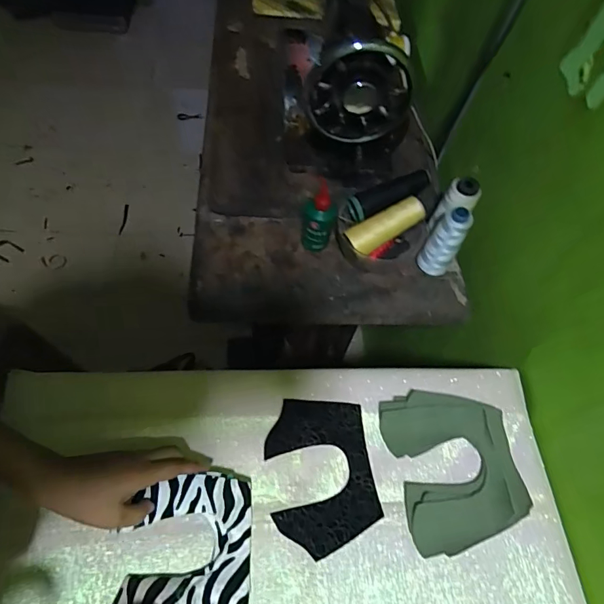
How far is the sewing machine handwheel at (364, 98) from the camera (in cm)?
57.0
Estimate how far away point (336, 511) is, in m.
0.49
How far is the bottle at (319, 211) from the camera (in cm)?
62.1
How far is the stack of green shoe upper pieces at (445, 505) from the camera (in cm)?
50.7
